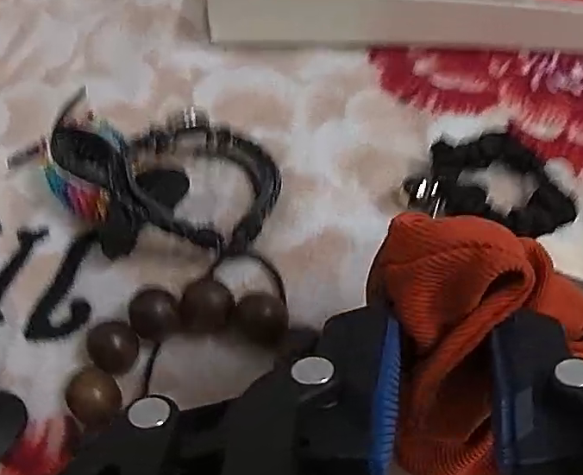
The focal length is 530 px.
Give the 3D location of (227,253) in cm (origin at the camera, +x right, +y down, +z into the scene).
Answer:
(-2.5, 0.6, 20.4)

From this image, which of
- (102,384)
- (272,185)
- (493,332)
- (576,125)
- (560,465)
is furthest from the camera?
(576,125)

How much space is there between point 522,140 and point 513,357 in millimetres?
175

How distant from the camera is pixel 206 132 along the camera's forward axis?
22.2 cm

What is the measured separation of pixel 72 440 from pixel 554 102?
27.8 cm

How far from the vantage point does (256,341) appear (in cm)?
18.3

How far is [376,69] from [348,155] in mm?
66

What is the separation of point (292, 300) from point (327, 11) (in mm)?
154

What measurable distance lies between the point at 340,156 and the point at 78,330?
0.442ft

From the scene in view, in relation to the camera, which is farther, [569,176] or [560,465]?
[569,176]

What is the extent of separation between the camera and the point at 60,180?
0.683 feet

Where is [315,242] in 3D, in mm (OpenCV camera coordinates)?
(9, 2, 211)

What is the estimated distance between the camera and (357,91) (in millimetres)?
260

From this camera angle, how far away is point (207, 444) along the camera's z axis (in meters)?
0.075

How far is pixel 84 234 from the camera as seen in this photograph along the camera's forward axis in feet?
0.705

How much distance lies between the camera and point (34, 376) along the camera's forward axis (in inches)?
6.96

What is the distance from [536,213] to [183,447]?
17.2 centimetres

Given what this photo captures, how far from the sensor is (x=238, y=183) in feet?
0.751

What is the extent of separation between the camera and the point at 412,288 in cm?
9.4

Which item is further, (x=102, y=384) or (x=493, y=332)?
(x=102, y=384)

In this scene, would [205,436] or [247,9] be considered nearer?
[205,436]

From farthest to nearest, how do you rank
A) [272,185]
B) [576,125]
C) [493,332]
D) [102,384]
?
1. [576,125]
2. [272,185]
3. [102,384]
4. [493,332]

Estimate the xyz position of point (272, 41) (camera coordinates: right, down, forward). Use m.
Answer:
(-0.014, -0.105, 0.278)
